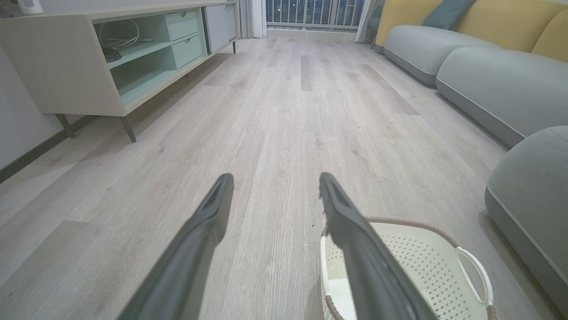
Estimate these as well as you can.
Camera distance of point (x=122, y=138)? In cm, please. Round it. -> Around 106 cm.
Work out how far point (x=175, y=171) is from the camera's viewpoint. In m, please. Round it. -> The camera is 0.87 m from point (x=175, y=171).
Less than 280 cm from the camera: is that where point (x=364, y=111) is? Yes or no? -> yes
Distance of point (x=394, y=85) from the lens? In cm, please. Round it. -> About 183 cm from the camera.
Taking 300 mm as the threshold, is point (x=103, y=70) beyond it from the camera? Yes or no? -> yes
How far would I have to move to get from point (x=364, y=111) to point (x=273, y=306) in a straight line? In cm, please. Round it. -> Roughly 120 cm.
